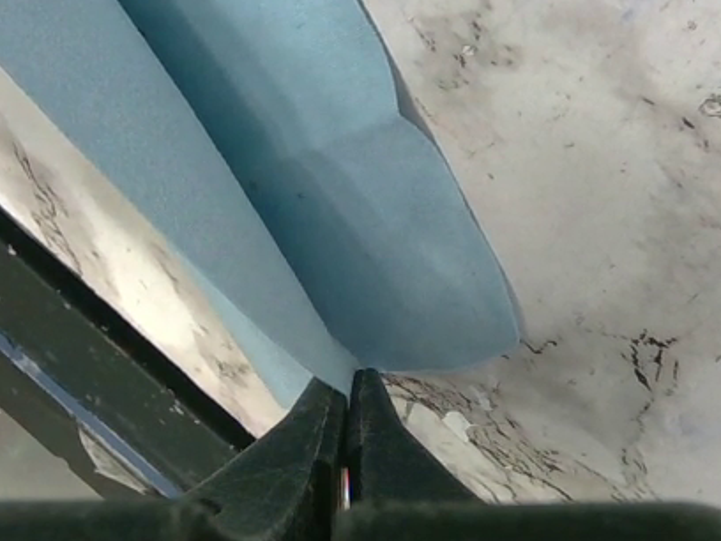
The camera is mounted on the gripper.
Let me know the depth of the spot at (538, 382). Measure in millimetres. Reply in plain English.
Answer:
In this image, the depth of the spot at (538, 382) is roughly 135 millimetres.
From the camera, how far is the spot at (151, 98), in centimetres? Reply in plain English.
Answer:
Along the camera's viewing axis, the spot at (151, 98) is 13.6 centimetres out.
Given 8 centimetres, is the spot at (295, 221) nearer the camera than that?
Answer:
No.
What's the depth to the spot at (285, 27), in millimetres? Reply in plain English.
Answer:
The depth of the spot at (285, 27) is 118 millimetres.
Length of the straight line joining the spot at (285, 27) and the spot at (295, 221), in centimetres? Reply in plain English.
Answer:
A straight line from the spot at (285, 27) to the spot at (295, 221) would be 4.1 centimetres long.
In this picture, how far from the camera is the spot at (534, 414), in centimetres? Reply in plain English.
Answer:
The camera is separated from the spot at (534, 414) by 14.0 centimetres.
